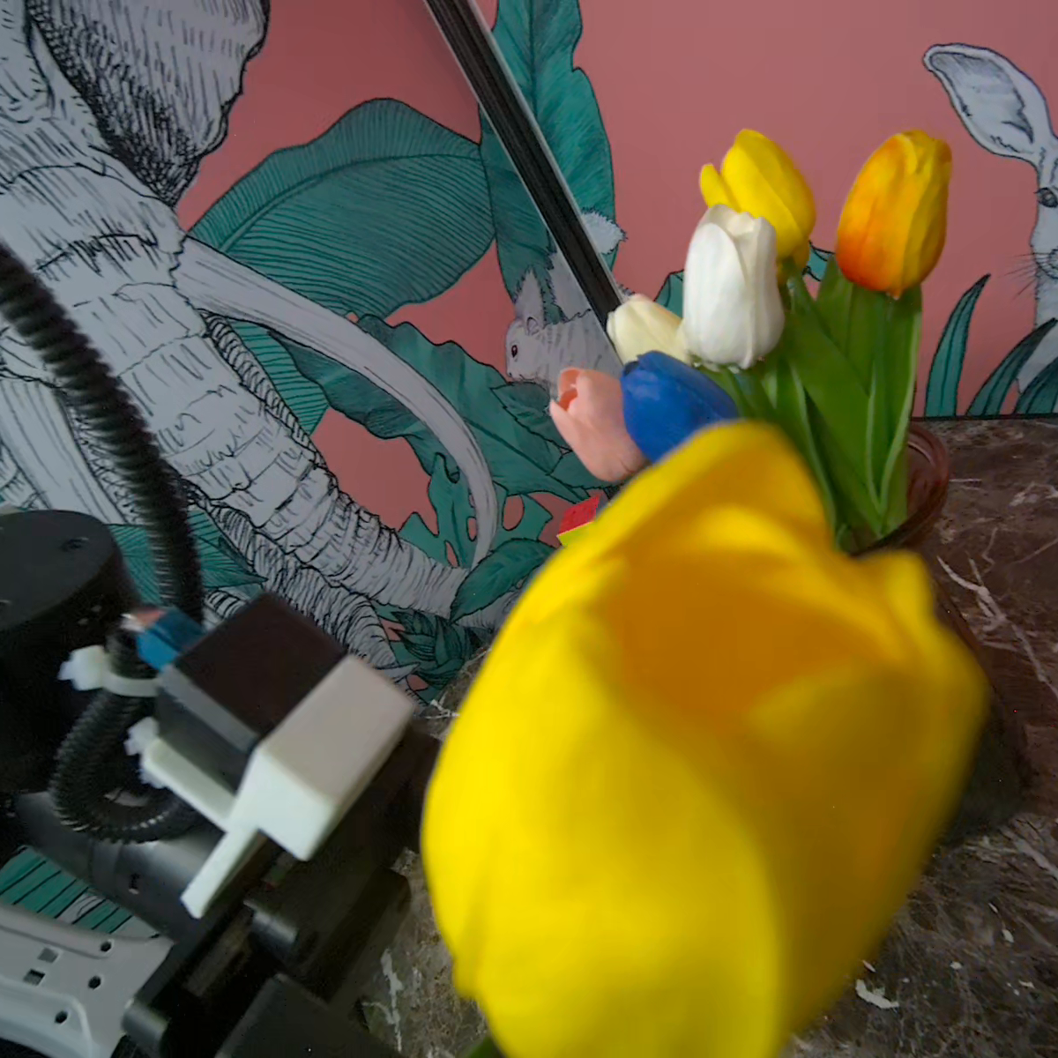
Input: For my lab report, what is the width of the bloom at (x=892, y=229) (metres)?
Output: I'd estimate 0.032 metres.
